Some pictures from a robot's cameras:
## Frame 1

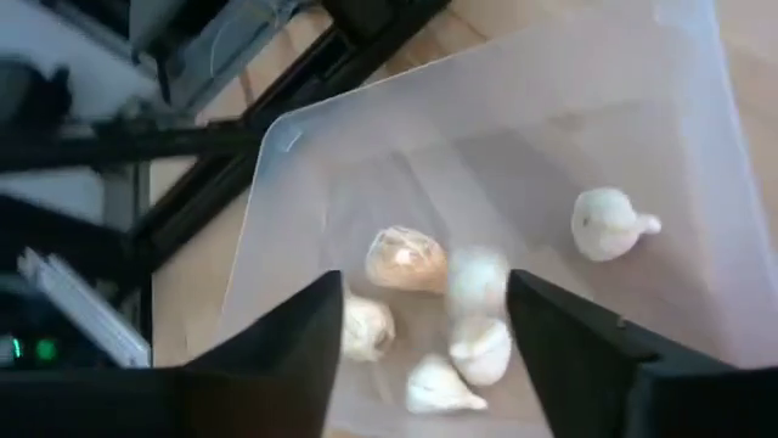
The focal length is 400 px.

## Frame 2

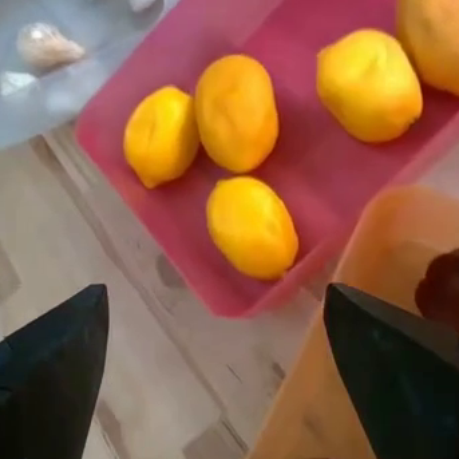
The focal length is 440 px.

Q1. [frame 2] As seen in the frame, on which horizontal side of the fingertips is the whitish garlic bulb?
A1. left

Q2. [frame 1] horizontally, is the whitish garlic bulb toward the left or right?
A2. right

